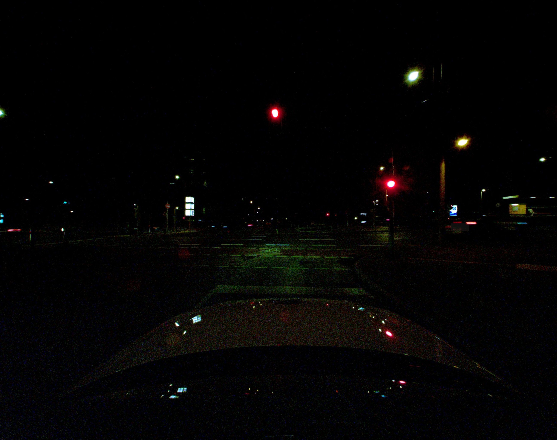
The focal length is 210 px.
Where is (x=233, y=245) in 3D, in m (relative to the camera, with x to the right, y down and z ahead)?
(-3.16, 1.68, 13.44)

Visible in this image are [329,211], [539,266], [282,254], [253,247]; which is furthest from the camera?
[329,211]

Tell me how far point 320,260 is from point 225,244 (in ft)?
24.8

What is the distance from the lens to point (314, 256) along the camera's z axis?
8.93 meters

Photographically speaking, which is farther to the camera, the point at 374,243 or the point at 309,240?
the point at 309,240

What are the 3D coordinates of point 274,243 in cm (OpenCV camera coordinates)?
(-51, 166, 1422)

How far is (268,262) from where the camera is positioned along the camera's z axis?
25.8 feet

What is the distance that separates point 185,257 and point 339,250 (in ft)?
24.2

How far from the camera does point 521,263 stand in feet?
20.9

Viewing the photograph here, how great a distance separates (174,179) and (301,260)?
204 feet

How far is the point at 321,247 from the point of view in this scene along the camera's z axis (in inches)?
484

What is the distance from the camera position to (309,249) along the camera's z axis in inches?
436

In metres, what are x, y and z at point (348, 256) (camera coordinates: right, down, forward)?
(2.90, 1.64, 9.17)

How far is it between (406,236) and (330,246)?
367 inches

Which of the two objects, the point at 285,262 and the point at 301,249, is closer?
the point at 285,262

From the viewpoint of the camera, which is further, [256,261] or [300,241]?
[300,241]

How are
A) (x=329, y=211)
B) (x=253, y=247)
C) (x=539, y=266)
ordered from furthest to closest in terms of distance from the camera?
(x=329, y=211) → (x=253, y=247) → (x=539, y=266)

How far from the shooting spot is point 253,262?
777 centimetres

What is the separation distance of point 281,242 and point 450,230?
11.8 metres

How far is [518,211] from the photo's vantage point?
104 ft

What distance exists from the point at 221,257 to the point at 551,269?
33.7ft

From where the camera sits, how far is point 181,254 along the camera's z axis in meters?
9.70

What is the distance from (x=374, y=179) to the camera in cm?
4882
